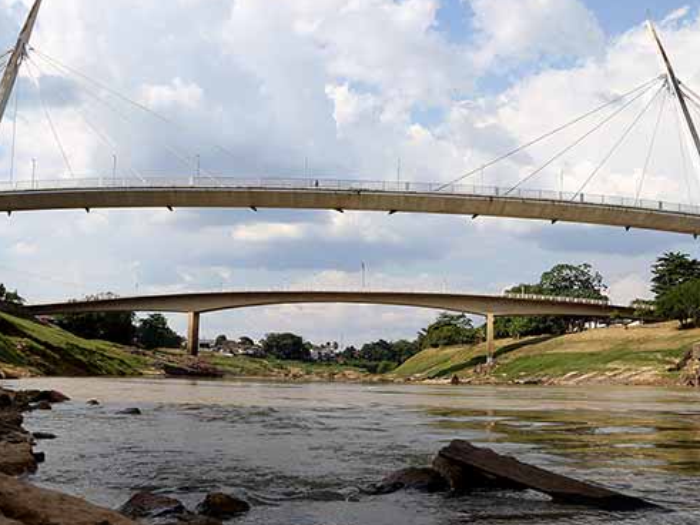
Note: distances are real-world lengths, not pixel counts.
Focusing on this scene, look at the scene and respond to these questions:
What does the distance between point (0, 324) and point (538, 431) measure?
65.9 meters

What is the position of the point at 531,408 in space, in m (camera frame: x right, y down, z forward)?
(7.21, 5.85, 30.33)

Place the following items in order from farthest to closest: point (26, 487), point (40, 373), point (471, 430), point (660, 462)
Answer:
point (40, 373), point (471, 430), point (660, 462), point (26, 487)

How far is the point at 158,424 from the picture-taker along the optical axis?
709 inches

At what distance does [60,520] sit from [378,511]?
11.3ft

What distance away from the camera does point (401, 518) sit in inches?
287

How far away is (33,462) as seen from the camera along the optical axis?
9.39 m

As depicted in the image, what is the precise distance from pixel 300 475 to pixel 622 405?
2748 centimetres

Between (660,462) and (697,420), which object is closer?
(660,462)

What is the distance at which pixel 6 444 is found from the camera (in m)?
9.88

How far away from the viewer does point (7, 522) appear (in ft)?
14.5

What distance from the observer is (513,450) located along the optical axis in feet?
44.4

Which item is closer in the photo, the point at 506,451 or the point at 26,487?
the point at 26,487

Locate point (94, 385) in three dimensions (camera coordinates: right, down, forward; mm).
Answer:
(-14746, 7116, 42579)

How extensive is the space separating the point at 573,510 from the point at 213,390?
37.9 metres

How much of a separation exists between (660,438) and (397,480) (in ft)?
31.6

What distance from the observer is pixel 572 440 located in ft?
52.0

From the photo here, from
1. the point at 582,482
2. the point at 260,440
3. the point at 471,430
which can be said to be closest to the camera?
the point at 582,482

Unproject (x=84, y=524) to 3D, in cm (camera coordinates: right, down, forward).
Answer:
(-191, 188, 529)

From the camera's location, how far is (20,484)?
571 centimetres

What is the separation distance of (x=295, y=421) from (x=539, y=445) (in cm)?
820

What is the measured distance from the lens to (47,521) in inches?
206

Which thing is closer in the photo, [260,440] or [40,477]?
[40,477]
